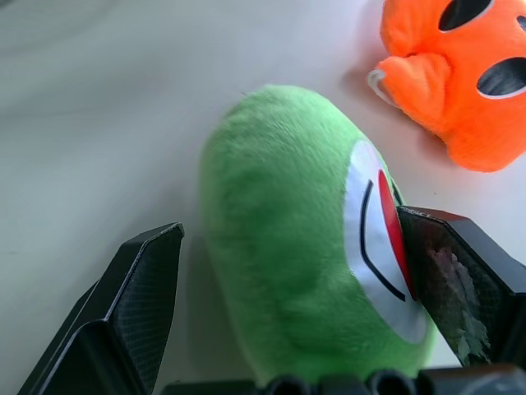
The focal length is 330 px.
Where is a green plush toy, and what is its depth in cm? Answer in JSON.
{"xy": [298, 189], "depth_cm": 7.7}
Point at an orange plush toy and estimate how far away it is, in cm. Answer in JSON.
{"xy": [454, 72], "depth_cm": 13.5}
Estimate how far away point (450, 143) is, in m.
0.15
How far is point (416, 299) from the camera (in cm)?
8.4
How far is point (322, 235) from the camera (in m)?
0.07
